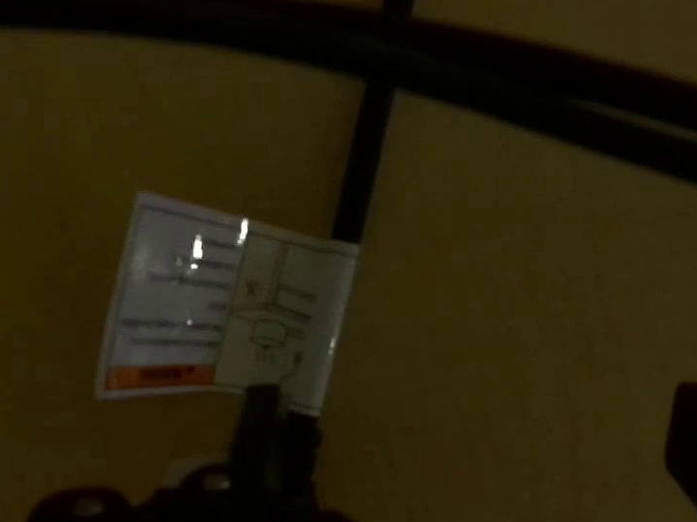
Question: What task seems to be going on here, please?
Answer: Handling a printed tag on a cable

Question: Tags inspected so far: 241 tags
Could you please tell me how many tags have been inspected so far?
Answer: So far, 241 tags have been inspected.

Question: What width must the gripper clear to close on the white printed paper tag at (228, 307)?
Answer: 0.058 m

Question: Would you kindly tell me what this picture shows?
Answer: A white printed tag with an orange-red strip sits by a dark cable-like strip, with dark gripper parts at the bottom and a yellowish-brown surface behind.

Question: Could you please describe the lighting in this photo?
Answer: The photo is dim, with a few bright glints of reflected light.

